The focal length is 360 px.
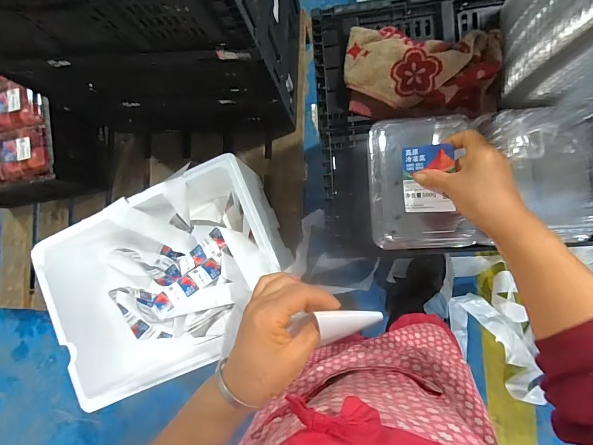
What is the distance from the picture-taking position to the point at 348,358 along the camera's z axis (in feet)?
1.750

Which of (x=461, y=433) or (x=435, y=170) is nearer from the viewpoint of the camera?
(x=461, y=433)

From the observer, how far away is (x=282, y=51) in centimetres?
85.5

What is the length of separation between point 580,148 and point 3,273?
61.54 inches

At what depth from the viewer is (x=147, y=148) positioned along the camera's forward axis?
1141 mm

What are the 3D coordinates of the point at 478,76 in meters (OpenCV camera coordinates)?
(0.245, -0.197, 0.480)

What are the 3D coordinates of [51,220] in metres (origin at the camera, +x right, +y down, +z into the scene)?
(-0.814, -0.008, 1.182)

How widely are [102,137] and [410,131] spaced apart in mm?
1017

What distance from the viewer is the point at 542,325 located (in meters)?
0.308

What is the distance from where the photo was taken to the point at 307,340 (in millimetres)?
311

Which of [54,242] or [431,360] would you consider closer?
[431,360]

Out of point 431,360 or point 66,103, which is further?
point 66,103

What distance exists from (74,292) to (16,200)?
37.7 cm

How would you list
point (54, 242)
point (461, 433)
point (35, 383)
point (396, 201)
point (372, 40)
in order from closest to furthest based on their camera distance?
point (461, 433) → point (396, 201) → point (372, 40) → point (54, 242) → point (35, 383)

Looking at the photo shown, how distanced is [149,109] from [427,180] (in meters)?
0.948

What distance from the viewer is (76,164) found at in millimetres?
1040

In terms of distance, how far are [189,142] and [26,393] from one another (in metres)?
1.106

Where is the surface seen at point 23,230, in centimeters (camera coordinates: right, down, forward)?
(-91.8, 2.8, 119.6)

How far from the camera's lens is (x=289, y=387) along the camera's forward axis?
0.478 metres

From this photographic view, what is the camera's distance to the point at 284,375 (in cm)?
30.1

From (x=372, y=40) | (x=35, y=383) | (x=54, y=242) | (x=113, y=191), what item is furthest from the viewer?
(x=35, y=383)

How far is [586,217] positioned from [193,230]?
0.926 meters

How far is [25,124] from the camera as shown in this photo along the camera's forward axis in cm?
97.8
